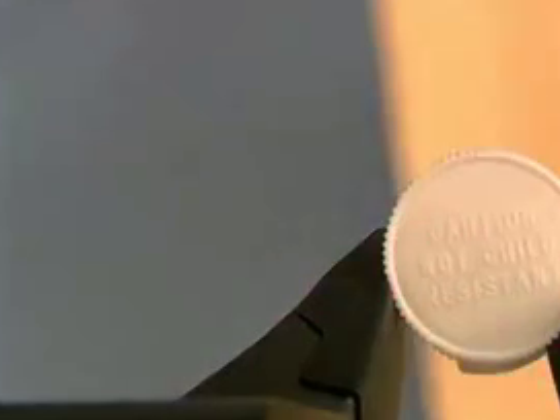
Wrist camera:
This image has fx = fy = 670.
Seen from the camera, of the surface at column 439, row 383 and the surface at column 392, row 301 the further one is the surface at column 439, row 383.
The surface at column 328, row 176 and the surface at column 130, row 266 sit about 106 mm from each other.
The z-distance from the camera to the surface at column 334, row 89 is 349 mm.
Measured point to point, the surface at column 392, row 301 and the surface at column 305, row 118 are 275 mm apart.
From the viewpoint of this photo, the surface at column 155, row 161 is 361 mm away.
The Euclidean distance from the surface at column 155, row 161 to the surface at column 439, row 383 measures 214 mm.
In this image, the depth of the surface at column 328, row 176 is roughly 345 mm.
The camera is separated from the surface at column 130, row 266 by 358 mm.
